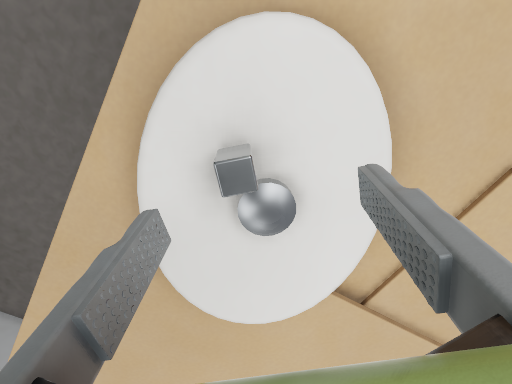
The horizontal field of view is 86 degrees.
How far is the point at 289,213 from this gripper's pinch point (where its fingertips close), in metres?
0.06

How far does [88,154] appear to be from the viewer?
0.795 ft

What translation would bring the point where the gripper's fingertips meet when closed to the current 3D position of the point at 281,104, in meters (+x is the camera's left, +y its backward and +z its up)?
(-0.016, -0.040, 0.067)

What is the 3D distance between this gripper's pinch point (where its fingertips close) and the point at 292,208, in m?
0.06

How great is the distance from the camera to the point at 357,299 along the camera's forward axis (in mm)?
325

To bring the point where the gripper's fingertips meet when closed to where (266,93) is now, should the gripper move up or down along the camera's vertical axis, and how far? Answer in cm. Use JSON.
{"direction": "up", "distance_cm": 7.3}

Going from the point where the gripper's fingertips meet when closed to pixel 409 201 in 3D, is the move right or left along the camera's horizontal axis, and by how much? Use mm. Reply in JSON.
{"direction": "right", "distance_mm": 53}

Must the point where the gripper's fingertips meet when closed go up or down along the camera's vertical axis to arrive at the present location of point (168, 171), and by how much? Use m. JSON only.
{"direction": "up", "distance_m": 0.023}

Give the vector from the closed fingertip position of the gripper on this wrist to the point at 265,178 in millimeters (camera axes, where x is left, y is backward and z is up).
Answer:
(-6, -59, 18)

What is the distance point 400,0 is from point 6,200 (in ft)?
4.98

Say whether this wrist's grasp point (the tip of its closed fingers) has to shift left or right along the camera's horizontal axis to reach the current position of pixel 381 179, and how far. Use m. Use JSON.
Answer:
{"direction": "right", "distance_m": 0.052}

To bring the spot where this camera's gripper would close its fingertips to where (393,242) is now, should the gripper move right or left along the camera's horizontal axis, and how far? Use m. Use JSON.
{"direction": "right", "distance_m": 0.051}

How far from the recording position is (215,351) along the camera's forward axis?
344 millimetres

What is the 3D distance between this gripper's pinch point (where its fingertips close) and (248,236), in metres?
0.08

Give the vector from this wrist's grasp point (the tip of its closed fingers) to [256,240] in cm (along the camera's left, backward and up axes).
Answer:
(0.1, -7.9, -3.2)

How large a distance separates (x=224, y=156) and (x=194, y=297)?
0.14 m

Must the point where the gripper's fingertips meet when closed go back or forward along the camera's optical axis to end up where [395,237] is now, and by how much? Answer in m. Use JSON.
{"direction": "back", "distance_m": 0.044}

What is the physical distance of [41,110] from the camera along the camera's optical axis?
1.00m

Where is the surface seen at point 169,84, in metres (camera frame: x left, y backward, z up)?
(0.056, -0.179, 0.070)

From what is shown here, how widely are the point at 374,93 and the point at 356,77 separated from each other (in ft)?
0.06
